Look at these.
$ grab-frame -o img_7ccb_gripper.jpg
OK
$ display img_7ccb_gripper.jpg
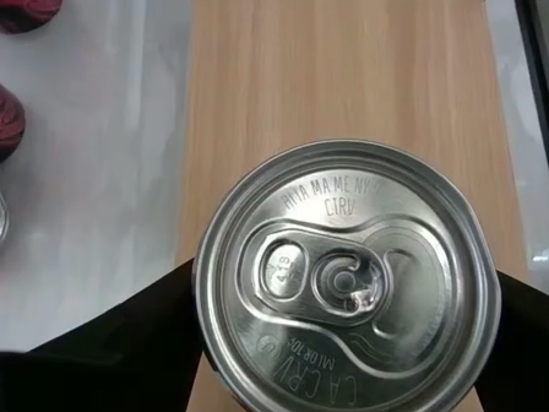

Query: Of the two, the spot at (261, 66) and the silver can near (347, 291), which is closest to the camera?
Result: the silver can near (347, 291)
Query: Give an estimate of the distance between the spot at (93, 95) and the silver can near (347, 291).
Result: 27.3 centimeters
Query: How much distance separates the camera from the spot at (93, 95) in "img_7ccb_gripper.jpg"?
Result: 28.6 centimeters
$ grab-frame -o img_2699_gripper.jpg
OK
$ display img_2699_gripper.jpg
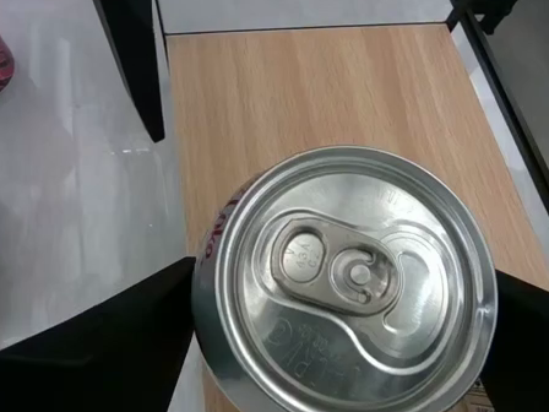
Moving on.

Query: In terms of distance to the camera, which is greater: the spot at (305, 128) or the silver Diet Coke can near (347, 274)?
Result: the spot at (305, 128)
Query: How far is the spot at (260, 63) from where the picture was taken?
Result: 24.7 centimeters
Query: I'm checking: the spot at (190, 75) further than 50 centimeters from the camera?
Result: nope
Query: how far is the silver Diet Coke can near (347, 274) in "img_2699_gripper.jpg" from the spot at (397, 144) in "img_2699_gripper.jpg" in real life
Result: 17.5 centimeters
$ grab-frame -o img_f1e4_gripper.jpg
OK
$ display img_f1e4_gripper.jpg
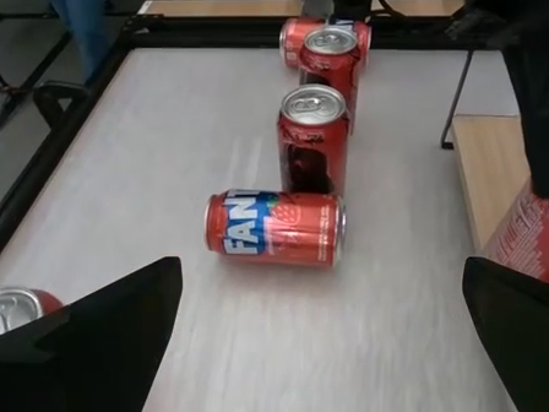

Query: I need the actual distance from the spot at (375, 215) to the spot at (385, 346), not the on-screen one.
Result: 13.6 centimeters
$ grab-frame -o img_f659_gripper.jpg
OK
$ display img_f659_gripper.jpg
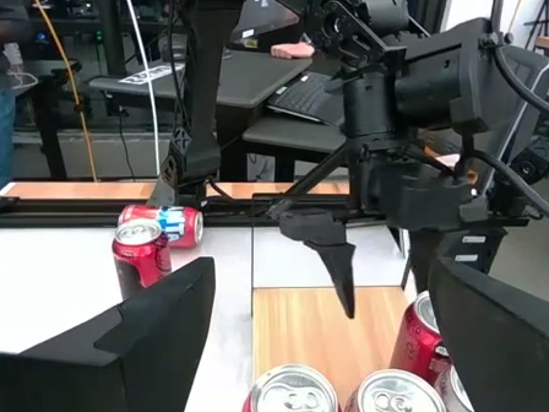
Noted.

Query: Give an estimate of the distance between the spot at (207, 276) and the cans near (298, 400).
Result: 18.2 centimeters
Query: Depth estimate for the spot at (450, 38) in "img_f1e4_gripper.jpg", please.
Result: 58.5 centimeters
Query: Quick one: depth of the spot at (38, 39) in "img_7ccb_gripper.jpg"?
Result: 29.6 centimeters
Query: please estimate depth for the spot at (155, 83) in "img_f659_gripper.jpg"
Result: 100.7 centimeters
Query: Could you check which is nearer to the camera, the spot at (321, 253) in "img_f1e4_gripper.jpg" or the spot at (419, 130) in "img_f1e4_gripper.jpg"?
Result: the spot at (321, 253) in "img_f1e4_gripper.jpg"
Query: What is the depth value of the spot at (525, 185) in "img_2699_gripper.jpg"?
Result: 28.6 centimeters
